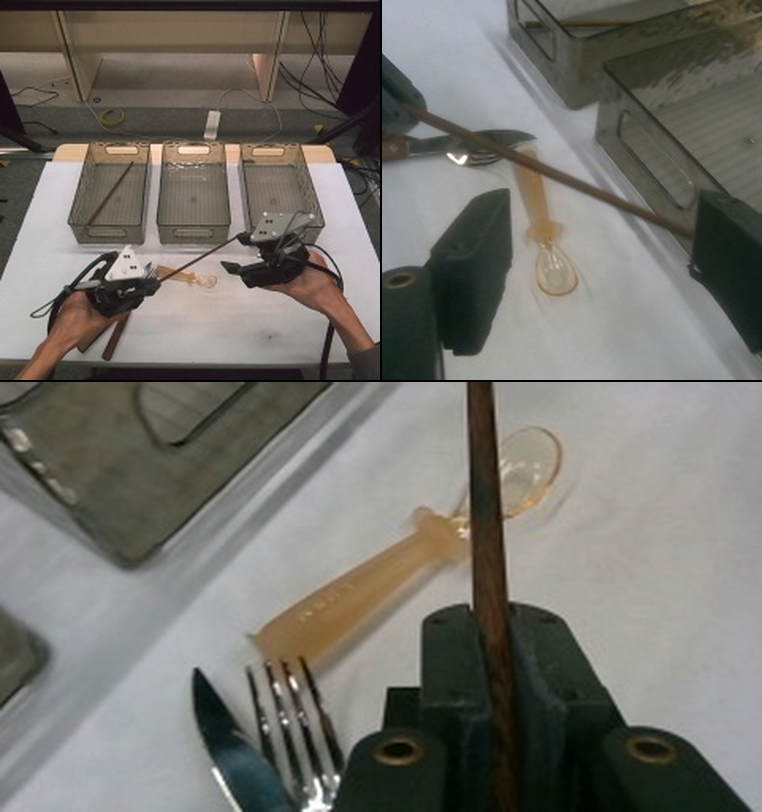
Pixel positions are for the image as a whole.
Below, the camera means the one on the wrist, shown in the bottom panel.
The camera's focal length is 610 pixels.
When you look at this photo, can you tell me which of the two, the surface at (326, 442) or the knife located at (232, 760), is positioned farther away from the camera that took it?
The surface at (326, 442)

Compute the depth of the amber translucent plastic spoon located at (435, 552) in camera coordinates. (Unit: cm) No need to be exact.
Approximately 21 cm

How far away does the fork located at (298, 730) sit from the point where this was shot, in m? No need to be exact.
Approximately 0.19 m

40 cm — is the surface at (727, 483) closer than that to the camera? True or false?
True

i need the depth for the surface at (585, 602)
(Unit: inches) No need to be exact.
Approximately 8 in

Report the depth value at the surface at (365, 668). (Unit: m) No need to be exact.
Approximately 0.20 m

